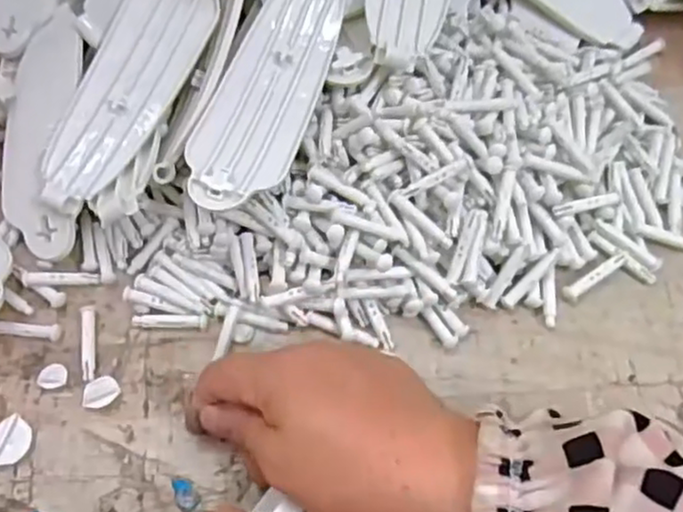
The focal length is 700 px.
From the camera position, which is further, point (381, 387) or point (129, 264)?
point (129, 264)

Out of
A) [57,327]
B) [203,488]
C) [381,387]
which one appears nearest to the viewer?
[381,387]

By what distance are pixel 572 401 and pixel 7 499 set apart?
274mm

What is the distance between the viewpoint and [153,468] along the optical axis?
33.2 cm

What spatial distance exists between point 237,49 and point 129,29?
0.217 feet

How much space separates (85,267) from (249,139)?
0.12 m

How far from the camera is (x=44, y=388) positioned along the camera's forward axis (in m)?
0.35

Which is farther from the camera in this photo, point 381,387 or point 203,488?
point 203,488

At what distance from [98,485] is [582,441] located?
22.2cm

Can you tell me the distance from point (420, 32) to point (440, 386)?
0.612 feet

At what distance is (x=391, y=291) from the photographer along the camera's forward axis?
0.35 meters

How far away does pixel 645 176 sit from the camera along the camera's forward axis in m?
0.39

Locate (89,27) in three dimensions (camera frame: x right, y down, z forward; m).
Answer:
(-0.148, -0.134, 0.400)

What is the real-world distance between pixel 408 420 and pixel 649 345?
16.2 centimetres

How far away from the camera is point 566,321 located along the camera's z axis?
14.17 inches

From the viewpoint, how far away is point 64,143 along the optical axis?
14.65 inches

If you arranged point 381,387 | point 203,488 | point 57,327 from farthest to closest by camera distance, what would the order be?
point 57,327 → point 203,488 → point 381,387

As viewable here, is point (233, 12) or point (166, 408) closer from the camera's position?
point (166, 408)

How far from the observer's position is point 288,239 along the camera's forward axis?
0.35 meters

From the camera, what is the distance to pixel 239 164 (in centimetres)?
34.1

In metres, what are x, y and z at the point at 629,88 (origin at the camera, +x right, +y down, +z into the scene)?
(0.163, -0.095, 0.402)

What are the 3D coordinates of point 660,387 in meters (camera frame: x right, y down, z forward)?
(0.153, 0.063, 0.343)

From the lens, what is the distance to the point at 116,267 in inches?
14.86
